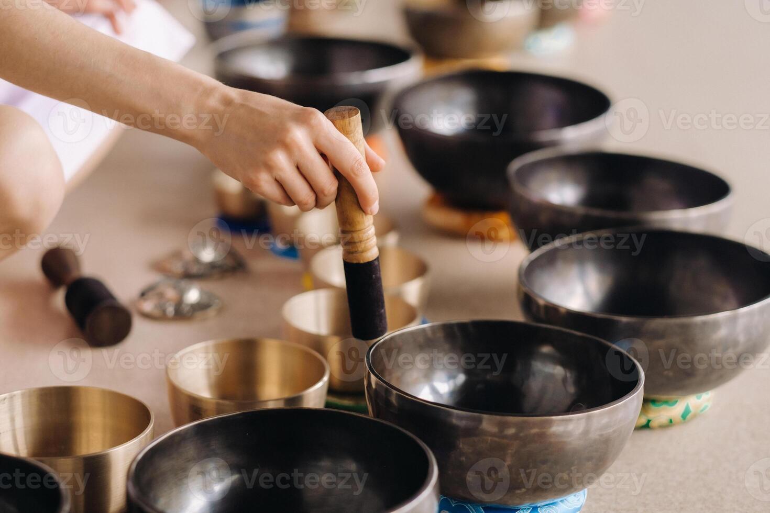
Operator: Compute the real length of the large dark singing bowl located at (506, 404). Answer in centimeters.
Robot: about 18.0cm
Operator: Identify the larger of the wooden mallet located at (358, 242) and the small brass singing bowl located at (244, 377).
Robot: the wooden mallet
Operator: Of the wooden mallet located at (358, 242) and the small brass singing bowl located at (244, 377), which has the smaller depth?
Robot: the wooden mallet
